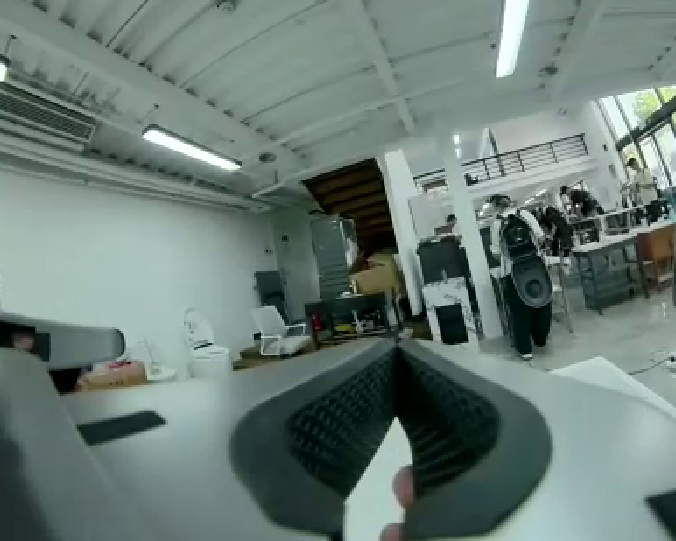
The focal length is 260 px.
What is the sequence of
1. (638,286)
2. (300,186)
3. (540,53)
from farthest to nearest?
(300,186), (638,286), (540,53)

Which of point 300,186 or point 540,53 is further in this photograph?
point 300,186

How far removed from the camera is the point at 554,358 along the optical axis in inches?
71.18

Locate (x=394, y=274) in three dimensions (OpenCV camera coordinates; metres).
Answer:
(0.734, 0.059, 3.432)

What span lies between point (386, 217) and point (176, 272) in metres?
3.392

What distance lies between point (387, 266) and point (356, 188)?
1656 mm

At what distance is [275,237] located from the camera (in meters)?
5.254

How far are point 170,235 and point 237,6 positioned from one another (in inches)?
116.65

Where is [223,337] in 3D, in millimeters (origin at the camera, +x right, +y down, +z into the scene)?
(-1710, 1013, 4014)

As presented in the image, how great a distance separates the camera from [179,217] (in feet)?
11.617

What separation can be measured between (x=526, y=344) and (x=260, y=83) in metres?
3.383

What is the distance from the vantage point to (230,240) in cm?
434.2

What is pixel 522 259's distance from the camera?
1.946 m

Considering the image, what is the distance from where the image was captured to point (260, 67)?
1.790 meters

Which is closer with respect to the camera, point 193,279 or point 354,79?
point 354,79

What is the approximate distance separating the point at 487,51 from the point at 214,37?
7.726 ft

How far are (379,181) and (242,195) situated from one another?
2.263m

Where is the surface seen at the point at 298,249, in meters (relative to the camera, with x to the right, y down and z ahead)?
(-0.755, -0.387, 5.140)

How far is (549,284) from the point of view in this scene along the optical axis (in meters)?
1.839

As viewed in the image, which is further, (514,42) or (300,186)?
(300,186)

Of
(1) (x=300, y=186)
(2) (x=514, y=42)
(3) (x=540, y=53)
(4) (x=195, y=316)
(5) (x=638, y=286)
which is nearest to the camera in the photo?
(2) (x=514, y=42)

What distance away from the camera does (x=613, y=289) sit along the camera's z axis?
209.1cm

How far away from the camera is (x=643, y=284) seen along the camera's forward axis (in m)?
1.846
